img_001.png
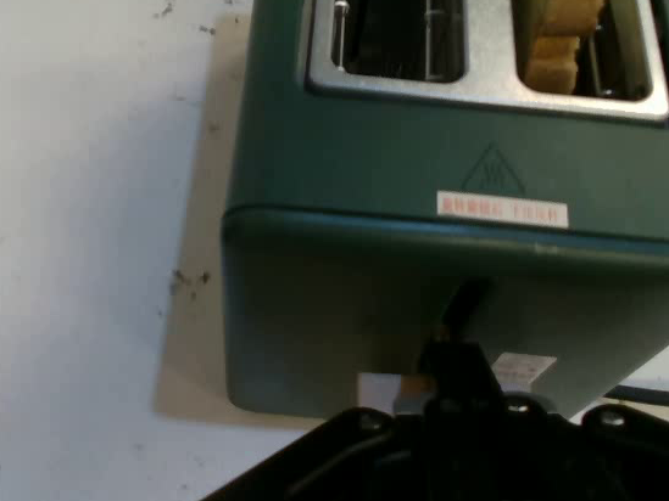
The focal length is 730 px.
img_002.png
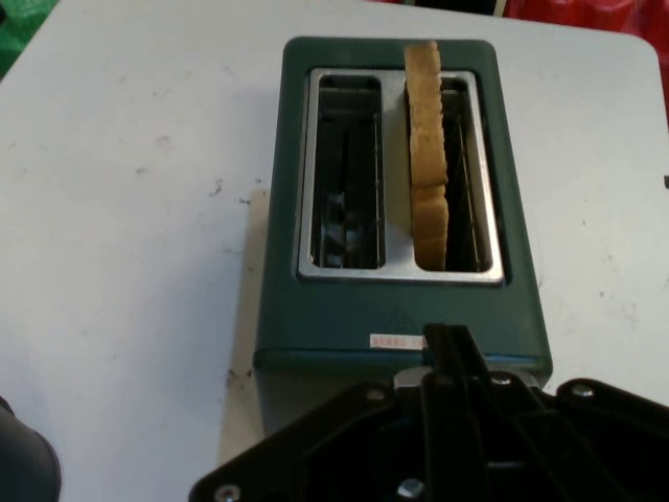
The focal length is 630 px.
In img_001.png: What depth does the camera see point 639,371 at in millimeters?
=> 324 mm.
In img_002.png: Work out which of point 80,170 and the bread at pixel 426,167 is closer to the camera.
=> The bread at pixel 426,167.
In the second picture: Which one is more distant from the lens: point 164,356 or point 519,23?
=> Point 519,23.
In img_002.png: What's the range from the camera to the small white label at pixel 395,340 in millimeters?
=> 267 mm.
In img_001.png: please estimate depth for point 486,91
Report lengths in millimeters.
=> 187 mm.
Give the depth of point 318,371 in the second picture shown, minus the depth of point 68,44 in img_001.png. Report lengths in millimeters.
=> -119 mm.
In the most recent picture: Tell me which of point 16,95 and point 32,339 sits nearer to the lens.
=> Point 32,339.
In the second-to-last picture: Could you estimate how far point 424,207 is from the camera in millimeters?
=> 171 mm.
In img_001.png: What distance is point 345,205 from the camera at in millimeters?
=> 170 mm.
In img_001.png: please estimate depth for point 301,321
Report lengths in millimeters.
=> 207 mm.
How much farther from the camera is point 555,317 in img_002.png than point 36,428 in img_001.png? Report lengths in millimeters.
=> 160 mm.
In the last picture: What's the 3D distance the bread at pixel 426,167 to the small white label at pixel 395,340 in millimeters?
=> 75 mm.
